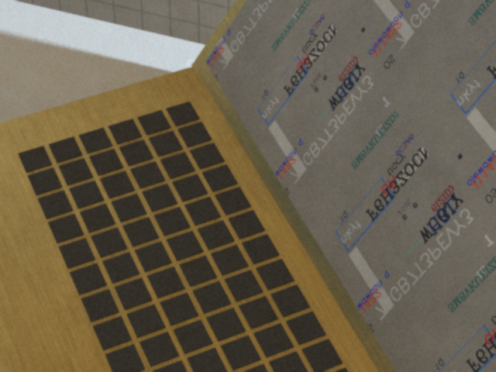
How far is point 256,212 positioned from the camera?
645 millimetres

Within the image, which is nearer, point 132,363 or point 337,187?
point 132,363

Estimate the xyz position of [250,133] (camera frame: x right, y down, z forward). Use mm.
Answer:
(2, -31, 673)

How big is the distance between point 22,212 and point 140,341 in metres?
0.112

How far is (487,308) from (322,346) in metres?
0.096

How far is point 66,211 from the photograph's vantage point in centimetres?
64.1

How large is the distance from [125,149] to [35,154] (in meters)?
0.053

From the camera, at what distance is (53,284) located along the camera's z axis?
609 mm

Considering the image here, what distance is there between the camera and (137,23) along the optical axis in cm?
114.4

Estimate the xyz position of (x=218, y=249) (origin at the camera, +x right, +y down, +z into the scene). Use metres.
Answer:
(-0.016, 0.036, 0.627)

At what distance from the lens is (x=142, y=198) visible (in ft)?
2.133

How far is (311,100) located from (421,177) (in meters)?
0.095

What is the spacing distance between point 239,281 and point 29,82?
8.43 inches

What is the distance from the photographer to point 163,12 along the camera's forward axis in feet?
3.678

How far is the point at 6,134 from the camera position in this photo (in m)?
0.679

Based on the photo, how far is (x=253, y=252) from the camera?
62.6 cm

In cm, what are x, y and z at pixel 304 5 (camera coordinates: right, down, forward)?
(3.3, -10.5, 65.1)

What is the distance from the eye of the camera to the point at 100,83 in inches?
28.61

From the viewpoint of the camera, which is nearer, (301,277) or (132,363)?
(132,363)

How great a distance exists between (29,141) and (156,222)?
10.0 centimetres
